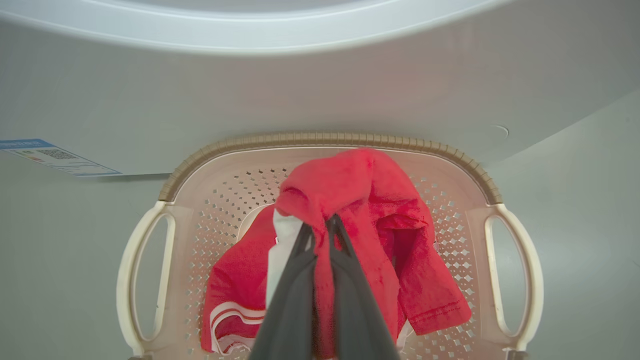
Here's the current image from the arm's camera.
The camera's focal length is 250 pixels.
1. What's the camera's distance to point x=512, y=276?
0.369 meters
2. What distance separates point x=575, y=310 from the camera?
0.390 meters
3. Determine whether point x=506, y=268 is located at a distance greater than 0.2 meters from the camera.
yep
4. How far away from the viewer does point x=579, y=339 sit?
0.381 meters
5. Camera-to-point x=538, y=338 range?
0.361 meters
